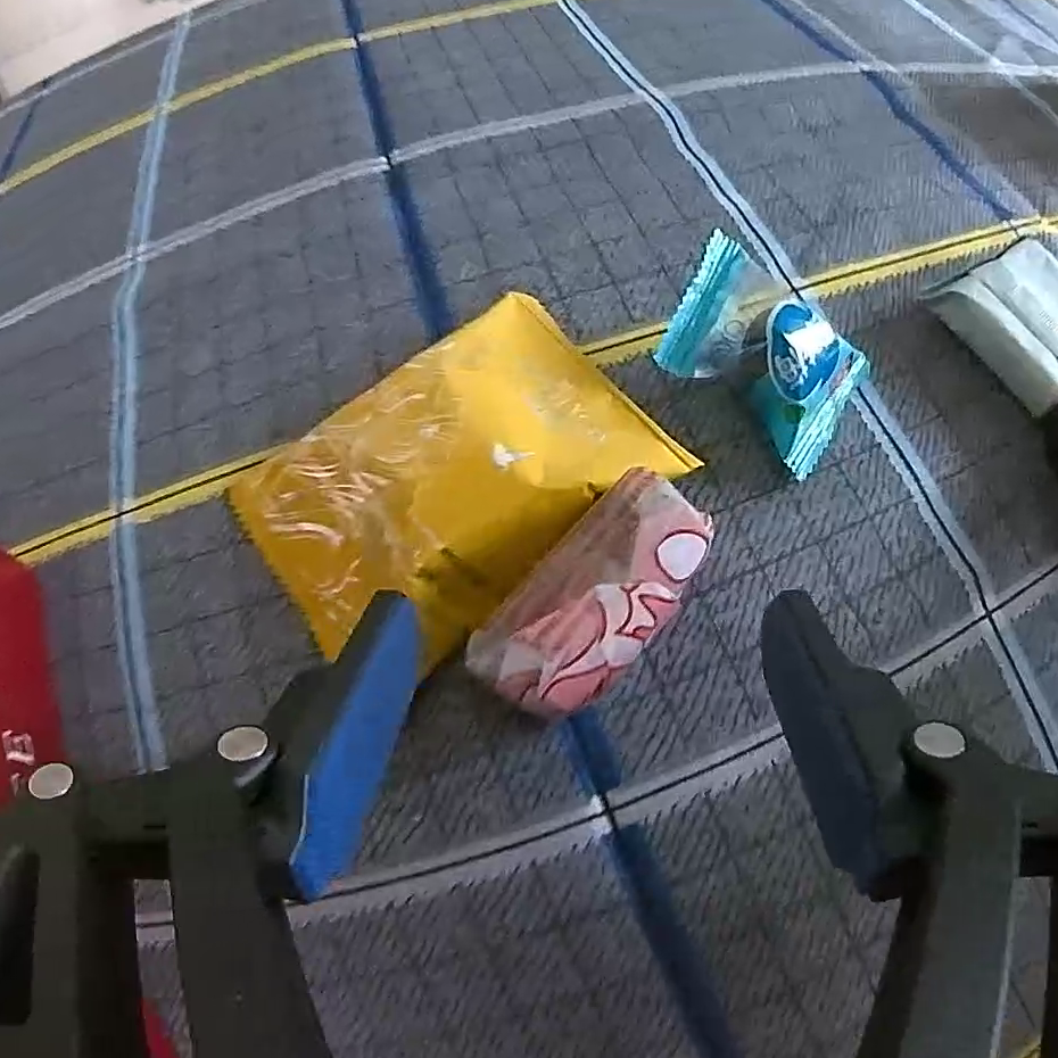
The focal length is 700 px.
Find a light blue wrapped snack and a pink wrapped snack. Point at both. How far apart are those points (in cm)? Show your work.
Light blue wrapped snack: at (779, 357), depth ≈ 16.0 cm
Pink wrapped snack: at (598, 606), depth ≈ 12.2 cm
Gap in the image plane ≈ 6.4 cm
Depth gap = 16.0 - 12.2 = 3.8 cm
Straight-line distance = sqrt(gap in the image plane^2 + depth gap^2) = sqrt(6.4^2 + 3.8^2) = 7.4 cm
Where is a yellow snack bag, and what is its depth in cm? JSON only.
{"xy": [462, 459], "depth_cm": 15.1}
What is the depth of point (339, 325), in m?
0.19
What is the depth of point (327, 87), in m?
0.26
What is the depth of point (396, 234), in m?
0.21
